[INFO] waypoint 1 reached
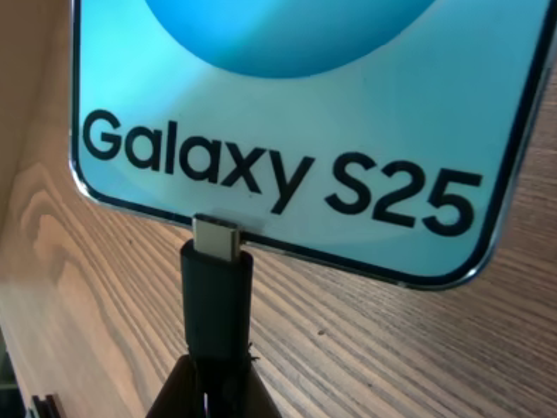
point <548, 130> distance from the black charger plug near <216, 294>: 12.5 cm
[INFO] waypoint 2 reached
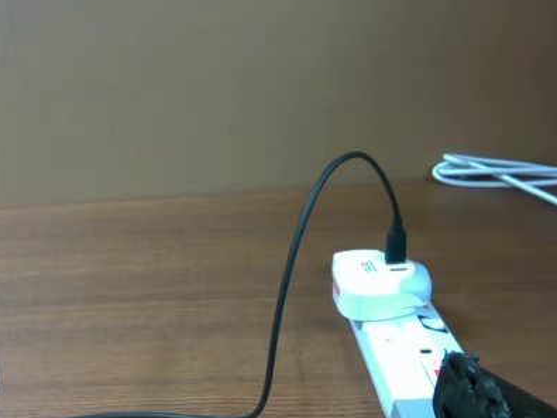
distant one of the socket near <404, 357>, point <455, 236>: point <455, 236>
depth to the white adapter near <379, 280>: 34.6 cm
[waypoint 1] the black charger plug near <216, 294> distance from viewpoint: 8.2 cm
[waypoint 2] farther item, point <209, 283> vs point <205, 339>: point <209, 283>
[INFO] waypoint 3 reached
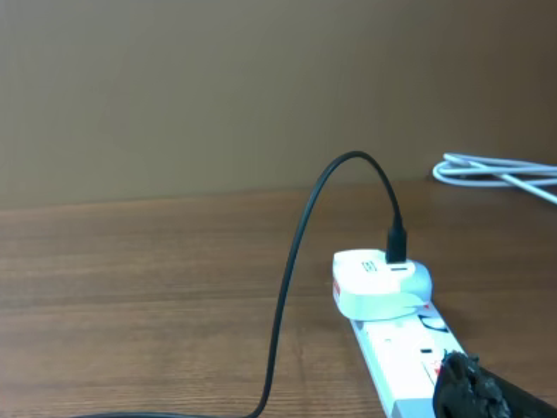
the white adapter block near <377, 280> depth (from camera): 34.6 cm
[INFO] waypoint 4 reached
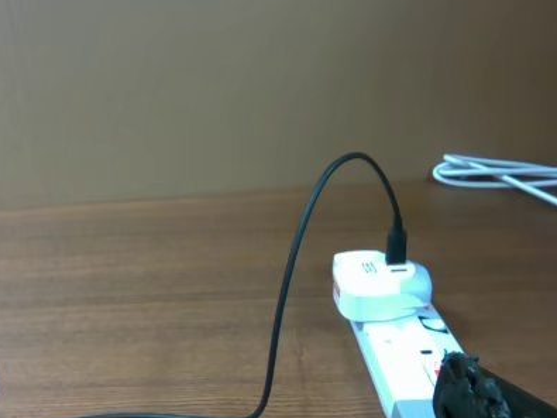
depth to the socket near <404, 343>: 33.3 cm
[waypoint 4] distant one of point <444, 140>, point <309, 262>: point <444, 140>
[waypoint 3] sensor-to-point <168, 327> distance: 38.0 cm
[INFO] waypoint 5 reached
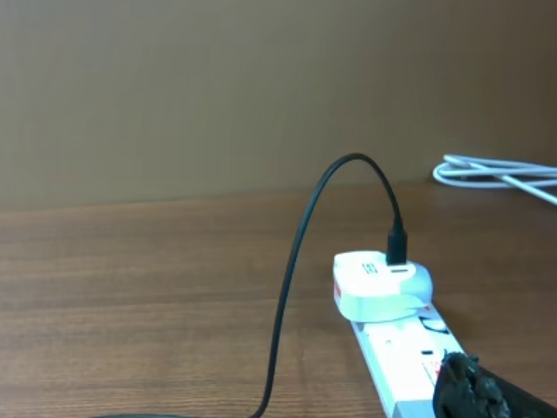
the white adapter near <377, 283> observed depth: 34.5 cm
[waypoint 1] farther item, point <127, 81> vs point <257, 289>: point <257, 289>
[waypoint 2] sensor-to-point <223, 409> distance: 30.6 cm
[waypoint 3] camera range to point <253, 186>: 64.6 cm
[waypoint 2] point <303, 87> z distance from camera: 59.8 cm
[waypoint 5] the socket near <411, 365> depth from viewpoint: 31.6 cm
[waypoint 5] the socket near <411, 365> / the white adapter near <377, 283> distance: 5.9 cm
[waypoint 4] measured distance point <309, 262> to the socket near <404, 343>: 15.8 cm
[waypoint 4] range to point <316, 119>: 61.9 cm
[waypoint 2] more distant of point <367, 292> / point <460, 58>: point <460, 58>
